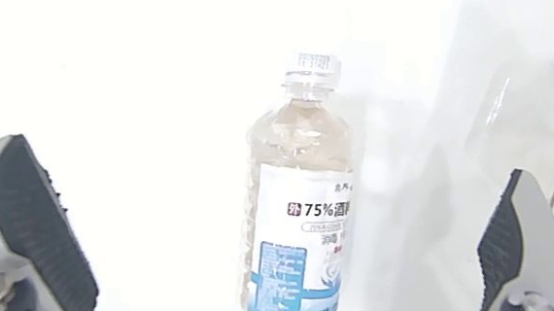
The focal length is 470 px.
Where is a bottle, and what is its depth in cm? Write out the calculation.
Position in the image: (298, 226)
Edges: (245, 203), (352, 211)
Size in pixels = √((352 - 245)² + (211 - 203)²) = 107 px
Actual size ≈ 6.2 cm
Distance from the camera = focal length · actual size / size in pixels = 470 · 6.2 / 107 = 27.2 cm
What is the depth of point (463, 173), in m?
0.312
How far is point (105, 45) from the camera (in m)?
0.310
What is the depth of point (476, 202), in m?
0.315
